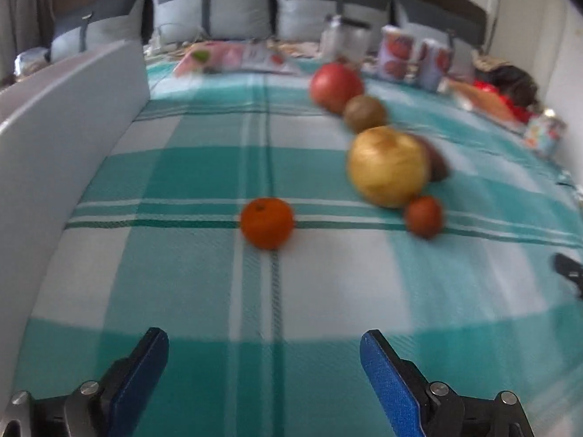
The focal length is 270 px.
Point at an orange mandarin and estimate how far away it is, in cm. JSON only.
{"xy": [267, 223], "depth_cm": 15.4}
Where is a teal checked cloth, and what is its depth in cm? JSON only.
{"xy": [187, 275], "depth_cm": 15.7}
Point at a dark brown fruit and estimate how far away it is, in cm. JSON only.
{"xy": [438, 164], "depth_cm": 19.3}
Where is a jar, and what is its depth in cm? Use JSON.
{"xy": [339, 32], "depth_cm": 34.1}
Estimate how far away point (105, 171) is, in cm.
21.8
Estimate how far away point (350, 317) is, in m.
0.143
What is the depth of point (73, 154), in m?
0.177
